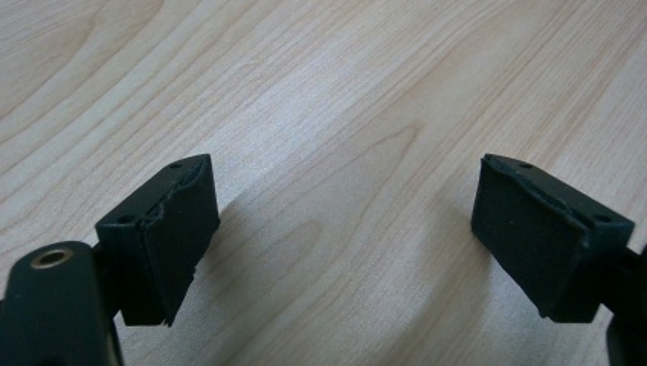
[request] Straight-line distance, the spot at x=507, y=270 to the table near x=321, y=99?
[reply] My estimate is 8.1 cm.
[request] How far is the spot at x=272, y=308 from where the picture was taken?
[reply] 9.3 cm.
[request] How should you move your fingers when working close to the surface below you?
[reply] Lower them slowly and gently so they don't scratch or press hard into the surface.
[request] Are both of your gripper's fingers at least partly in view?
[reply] Yes, one is on the left and the other is on the right.
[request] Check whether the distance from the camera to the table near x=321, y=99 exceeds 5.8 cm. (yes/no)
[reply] yes
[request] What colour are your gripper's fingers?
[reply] Black.
